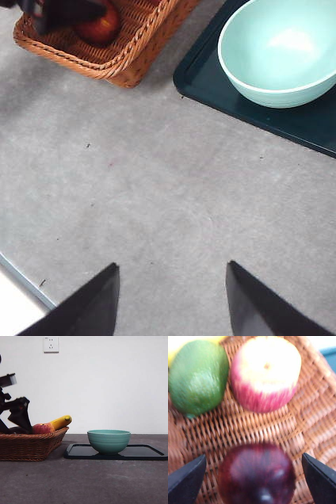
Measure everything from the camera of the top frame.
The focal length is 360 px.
What translation, sideways and vertical only, points the jaws at the teal bowl at (289, 48)? Answer in a sentence.
In the wrist camera view, aligning the jaws with the teal bowl at (289, 48) takes a move of 12.1 centimetres right and 7.2 centimetres up.
Along the line the hand is pointing, how far ahead of the fingertips does the teal bowl at (289, 48) lie? Answer in a sentence.
Ignoring sideways offset, the teal bowl at (289, 48) is ahead of the fingertips along the approach axis by 29.0 centimetres.
